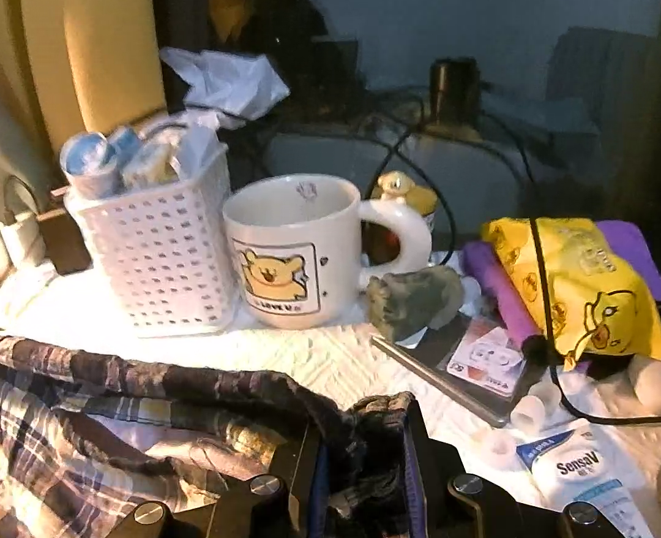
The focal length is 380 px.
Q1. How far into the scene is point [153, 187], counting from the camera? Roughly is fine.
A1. Point [153, 187] sits about 21 cm away.

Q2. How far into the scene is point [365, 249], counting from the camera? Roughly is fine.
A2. Point [365, 249] sits about 27 cm away.

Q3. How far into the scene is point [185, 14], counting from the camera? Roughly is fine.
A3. Point [185, 14] sits about 25 cm away.

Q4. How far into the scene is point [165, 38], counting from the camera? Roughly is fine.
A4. Point [165, 38] sits about 26 cm away.

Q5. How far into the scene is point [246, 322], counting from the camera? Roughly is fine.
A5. Point [246, 322] sits about 27 cm away.

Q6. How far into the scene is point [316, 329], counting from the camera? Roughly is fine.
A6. Point [316, 329] sits about 26 cm away.

